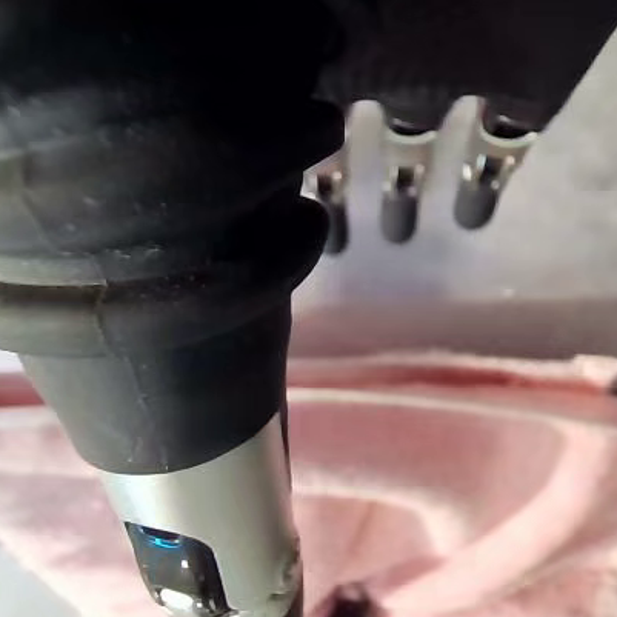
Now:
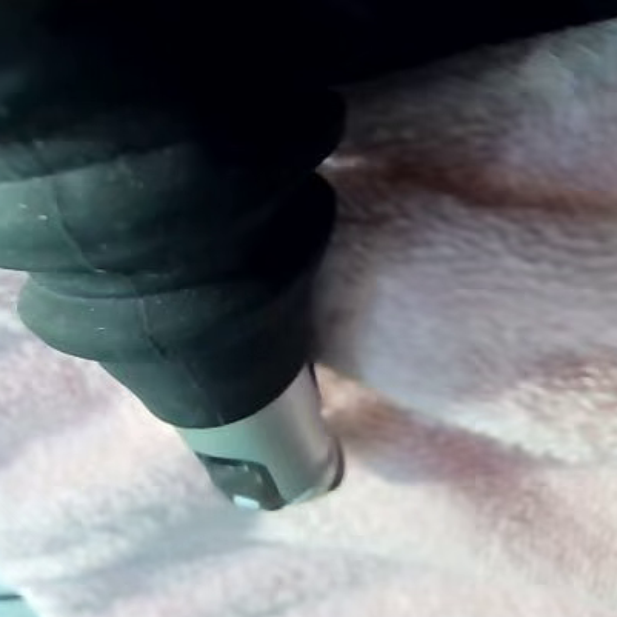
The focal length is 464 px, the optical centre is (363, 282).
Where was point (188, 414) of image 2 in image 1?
on the gripper
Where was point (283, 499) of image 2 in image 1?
on the gripper
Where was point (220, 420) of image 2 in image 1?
on the gripper
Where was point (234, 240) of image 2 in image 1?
on the gripper
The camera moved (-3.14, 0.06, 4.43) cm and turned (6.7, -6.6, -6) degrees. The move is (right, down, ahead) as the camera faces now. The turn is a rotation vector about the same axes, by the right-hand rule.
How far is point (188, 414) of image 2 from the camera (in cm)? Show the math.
In image 1: it moves with the camera, so can't triangulate
Depth ≈ 6.7 cm
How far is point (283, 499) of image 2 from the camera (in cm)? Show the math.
In image 1: it moves with the camera, so can't triangulate
Depth ≈ 8.4 cm
